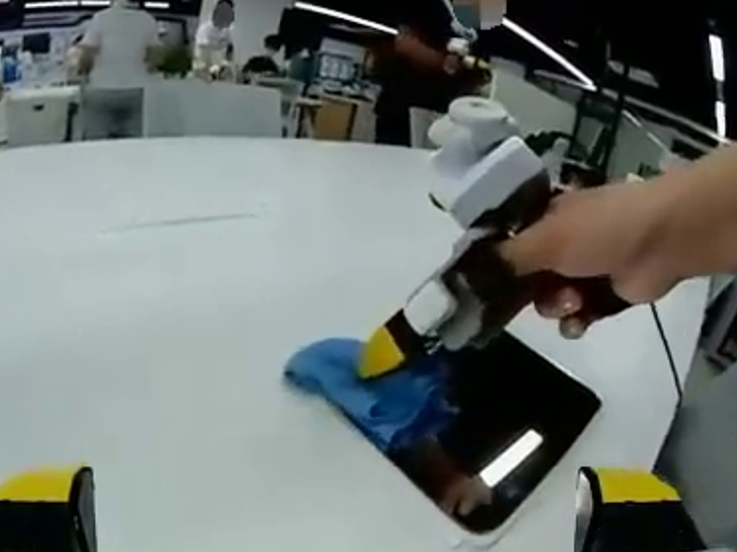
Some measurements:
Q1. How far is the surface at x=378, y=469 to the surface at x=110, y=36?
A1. ~2.455 meters

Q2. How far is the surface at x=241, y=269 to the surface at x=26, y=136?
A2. ~2.454 meters

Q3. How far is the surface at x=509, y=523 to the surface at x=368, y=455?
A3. ~0.105 meters

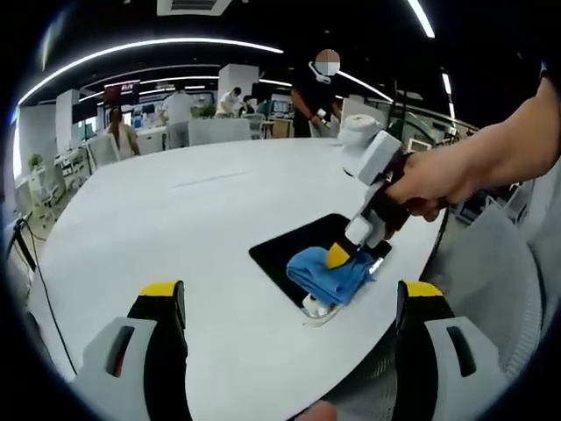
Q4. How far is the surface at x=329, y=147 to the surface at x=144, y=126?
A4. ~4.316 meters

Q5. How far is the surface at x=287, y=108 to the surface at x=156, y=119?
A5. ~3.540 meters

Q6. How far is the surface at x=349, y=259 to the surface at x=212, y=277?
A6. ~0.190 meters

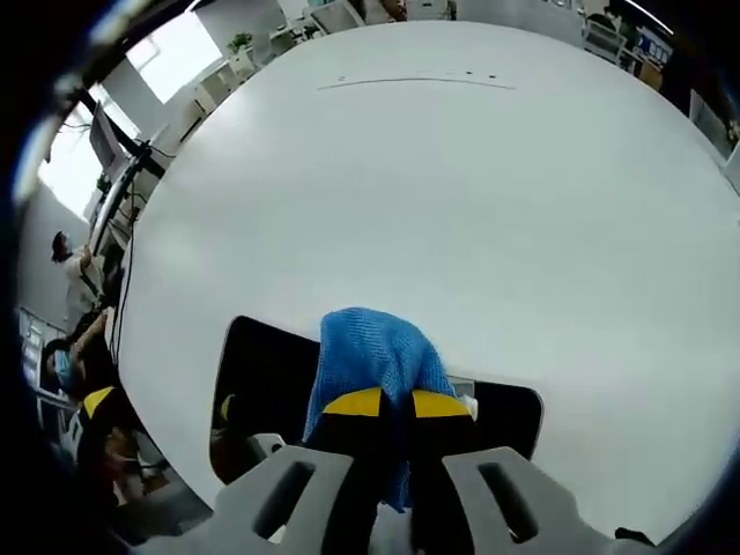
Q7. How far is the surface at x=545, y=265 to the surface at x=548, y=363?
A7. ~0.063 meters

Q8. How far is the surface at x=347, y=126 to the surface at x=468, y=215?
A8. ~0.162 meters

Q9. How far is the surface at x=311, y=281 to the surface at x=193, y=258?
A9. ~0.157 meters

